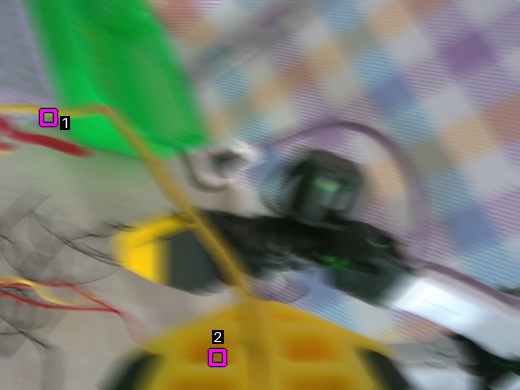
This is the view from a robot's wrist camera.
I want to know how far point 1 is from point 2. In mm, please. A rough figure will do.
It comes to 459 mm.
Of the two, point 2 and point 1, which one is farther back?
I'd go with point 1.
